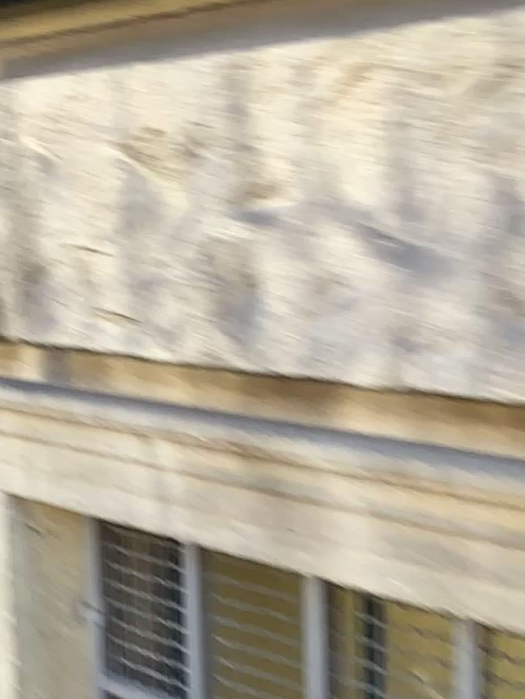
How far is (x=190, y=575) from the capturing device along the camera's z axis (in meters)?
1.36

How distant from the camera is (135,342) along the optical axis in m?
1.11

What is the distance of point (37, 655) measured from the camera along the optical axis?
152 cm

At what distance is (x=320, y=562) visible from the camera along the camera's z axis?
110cm

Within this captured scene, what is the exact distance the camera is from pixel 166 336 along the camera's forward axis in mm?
1079

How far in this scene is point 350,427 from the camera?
3.34 ft

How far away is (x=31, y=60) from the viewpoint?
4.00 feet

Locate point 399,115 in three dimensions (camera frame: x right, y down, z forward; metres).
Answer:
(0.09, -0.16, 0.92)

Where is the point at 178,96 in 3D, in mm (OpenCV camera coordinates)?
(-67, -201, 1048)

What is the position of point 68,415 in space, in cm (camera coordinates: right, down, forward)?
(-19, 7, 129)

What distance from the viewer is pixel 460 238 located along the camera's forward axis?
0.88m

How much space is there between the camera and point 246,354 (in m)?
1.01
